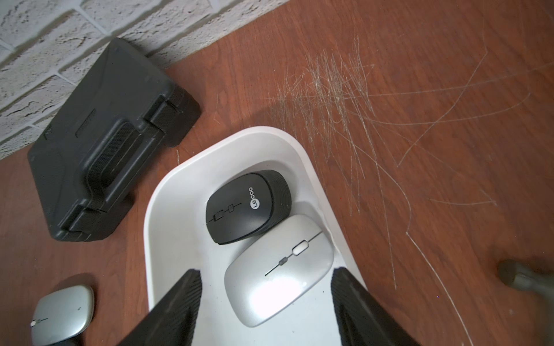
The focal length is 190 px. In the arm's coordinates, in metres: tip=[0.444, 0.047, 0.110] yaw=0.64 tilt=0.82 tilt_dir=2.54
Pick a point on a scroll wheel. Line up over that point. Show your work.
Scroll wheel: pixel (297, 250)
Spot straight below the gripper: (298, 260)
Gap right in the picture ≈ -0.001 m
Gap up in the picture ≈ 0.008 m
Picture right, in the arm's axes = (cos(yaw), sin(yaw)) = (cos(0.64), sin(0.64)) = (0.802, 0.597)
Picture up, in the arm's axes = (-sin(yaw), cos(yaw)) = (-0.597, 0.802)
Move = gap right · picture right + gap up · picture up = -0.001 · (0.802, 0.597) + 0.008 · (-0.597, 0.802) = (-0.006, 0.006) m
Target = tip + move = (0.444, 0.047) + (-0.006, 0.006) = (0.438, 0.053) m
Distance to move = √((-0.006)² + 0.006²) = 0.008 m
Lined up before the move (within 0.02 m)? 0.008 < 0.02, so yes
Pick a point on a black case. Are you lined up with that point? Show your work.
Black case: pixel (127, 111)
Spot straight below the gripper: (298, 260)
Gap right in the picture ≈ -0.199 m
Gap up in the picture ≈ 0.156 m
Picture right, in the arm's axes = (cos(yaw), sin(yaw)) = (cos(0.64), sin(0.64)) = (0.802, 0.597)
Picture up, in the arm's axes = (-sin(yaw), cos(yaw)) = (-0.597, 0.802)
Move = gap right · picture right + gap up · picture up = -0.199 · (0.802, 0.597) + 0.156 · (-0.597, 0.802) = (-0.253, 0.006) m
Target = tip + move = (0.444, 0.047) + (-0.253, 0.006) = (0.191, 0.053) m
Distance to move = √((-0.253)² + 0.006²) = 0.253 m
Lined up (within 0.02 m)? 0.253 ≥ 0.02, so no
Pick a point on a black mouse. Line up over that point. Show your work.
Black mouse: pixel (251, 203)
Spot straight below the gripper: (298, 260)
Gap right in the picture ≈ -0.043 m
Gap up in the picture ≈ 0.047 m
Picture right, in the arm's axes = (cos(yaw), sin(yaw)) = (cos(0.64), sin(0.64)) = (0.802, 0.597)
Picture up, in the arm's axes = (-sin(yaw), cos(yaw)) = (-0.597, 0.802)
Move = gap right · picture right + gap up · picture up = -0.043 · (0.802, 0.597) + 0.047 · (-0.597, 0.802) = (-0.063, 0.012) m
Target = tip + move = (0.444, 0.047) + (-0.063, 0.012) = (0.381, 0.059) m
Distance to move = √((-0.063)² + 0.012²) = 0.064 m
Lined up before the move (within 0.02 m)? 0.064 ≥ 0.02, so no
